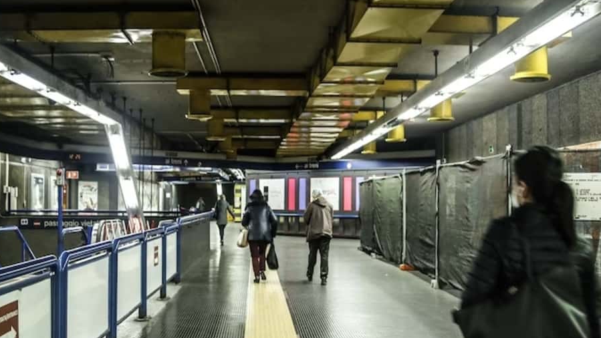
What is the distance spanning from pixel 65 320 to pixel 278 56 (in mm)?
6732

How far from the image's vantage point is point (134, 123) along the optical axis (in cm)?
1722

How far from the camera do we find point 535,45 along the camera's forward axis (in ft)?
20.8

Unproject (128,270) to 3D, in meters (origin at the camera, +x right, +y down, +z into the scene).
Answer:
(-1.82, 1.08, 5.65)

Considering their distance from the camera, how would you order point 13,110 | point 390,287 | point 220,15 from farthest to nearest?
1. point 13,110
2. point 390,287
3. point 220,15

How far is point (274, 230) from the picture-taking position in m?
9.16

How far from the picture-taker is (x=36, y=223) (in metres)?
12.9

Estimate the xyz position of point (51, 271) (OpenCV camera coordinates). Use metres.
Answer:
(-1.71, 0.70, 3.65)

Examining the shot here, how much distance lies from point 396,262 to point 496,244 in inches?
403

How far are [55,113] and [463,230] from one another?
9.20m

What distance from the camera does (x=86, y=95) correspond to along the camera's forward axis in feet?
31.7

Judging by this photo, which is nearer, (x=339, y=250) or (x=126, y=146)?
(x=126, y=146)

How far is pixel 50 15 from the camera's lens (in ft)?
23.3

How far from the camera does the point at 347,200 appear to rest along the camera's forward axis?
21.3 metres

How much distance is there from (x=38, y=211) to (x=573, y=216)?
15.6 meters

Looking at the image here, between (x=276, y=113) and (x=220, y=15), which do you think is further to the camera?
(x=276, y=113)

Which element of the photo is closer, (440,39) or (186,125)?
(440,39)

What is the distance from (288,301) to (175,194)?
39.0m

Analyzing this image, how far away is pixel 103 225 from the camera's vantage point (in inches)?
450

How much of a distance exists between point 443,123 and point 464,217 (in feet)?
35.1

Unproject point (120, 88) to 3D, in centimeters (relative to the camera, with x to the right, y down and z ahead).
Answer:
(-406, -181, 1222)

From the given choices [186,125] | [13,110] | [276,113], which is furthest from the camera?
[186,125]

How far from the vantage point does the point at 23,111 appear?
39.1ft
